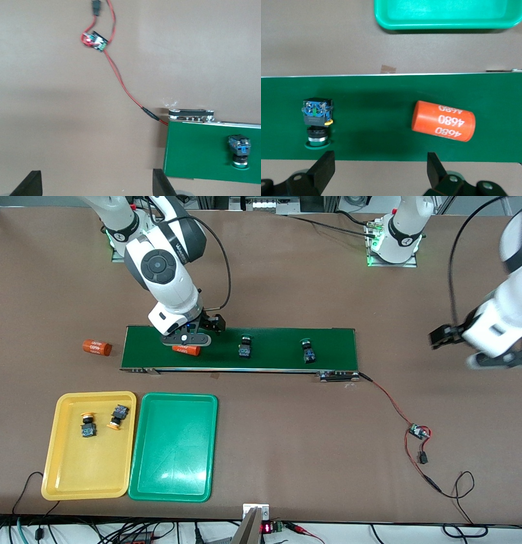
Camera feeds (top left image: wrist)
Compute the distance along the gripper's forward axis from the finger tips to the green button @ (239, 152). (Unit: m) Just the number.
0.266
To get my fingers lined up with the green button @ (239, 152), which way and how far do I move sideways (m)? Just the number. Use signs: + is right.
0.312
